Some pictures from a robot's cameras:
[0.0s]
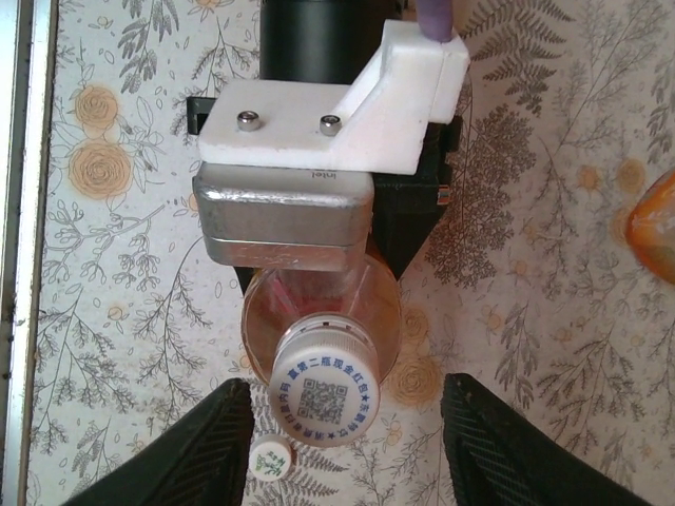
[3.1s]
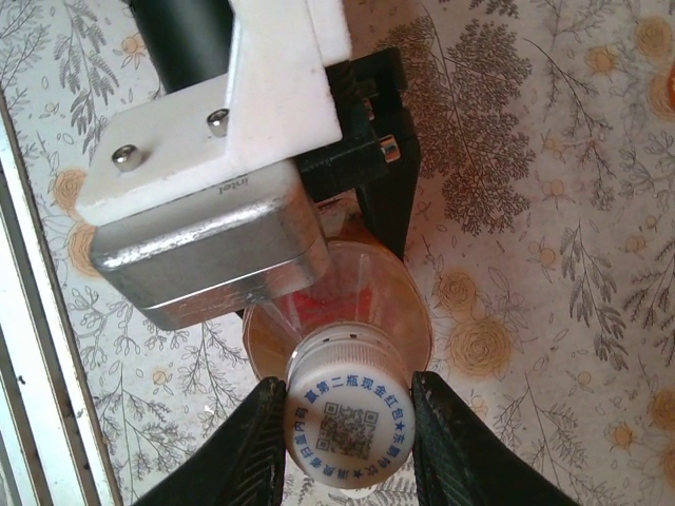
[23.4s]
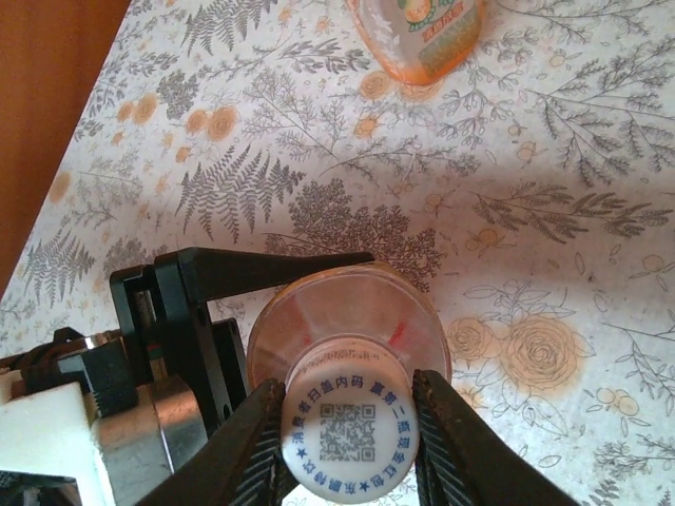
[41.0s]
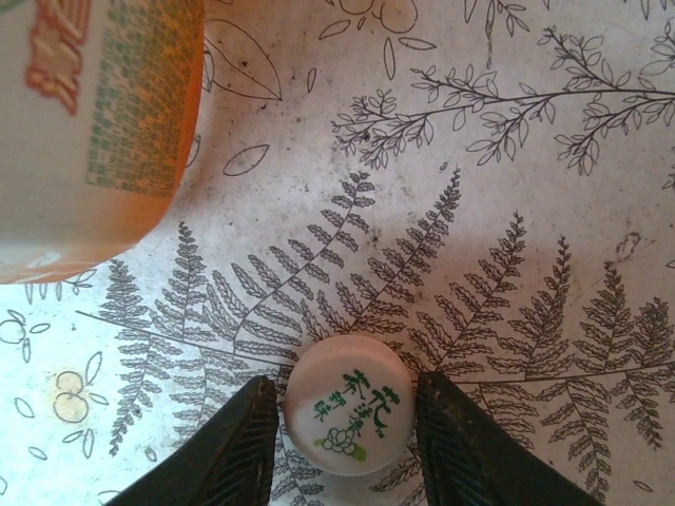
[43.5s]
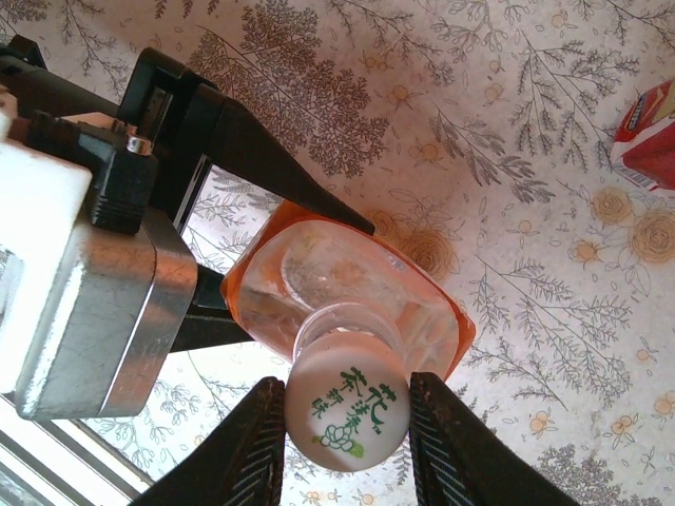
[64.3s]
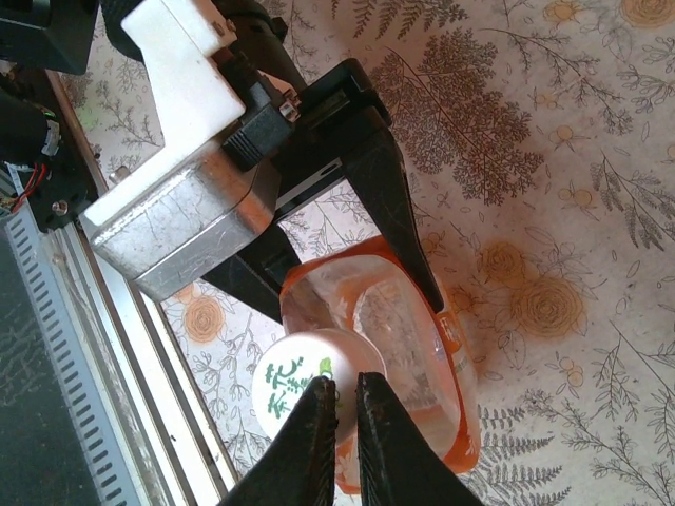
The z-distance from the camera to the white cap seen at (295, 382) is 9.9 centimeters.
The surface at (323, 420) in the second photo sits 9.0 centimeters from the camera.
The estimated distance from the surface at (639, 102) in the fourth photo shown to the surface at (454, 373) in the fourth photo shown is 7.8 centimeters.
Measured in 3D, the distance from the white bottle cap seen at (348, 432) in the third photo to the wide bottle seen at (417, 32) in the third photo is 25.3 centimeters.
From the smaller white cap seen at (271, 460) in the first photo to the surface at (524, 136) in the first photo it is 30.9 centimeters.
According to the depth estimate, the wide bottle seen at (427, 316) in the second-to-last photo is 15.5 centimeters from the camera.
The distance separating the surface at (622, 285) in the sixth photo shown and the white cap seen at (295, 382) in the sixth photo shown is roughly 25.0 centimeters.
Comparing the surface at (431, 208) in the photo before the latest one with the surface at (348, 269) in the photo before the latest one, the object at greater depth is the surface at (431, 208) in the photo before the latest one.
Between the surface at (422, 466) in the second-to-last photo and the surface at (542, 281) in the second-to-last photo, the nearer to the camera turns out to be the surface at (422, 466) in the second-to-last photo.
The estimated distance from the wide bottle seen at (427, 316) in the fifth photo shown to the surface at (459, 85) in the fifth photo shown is 20.9 centimeters.
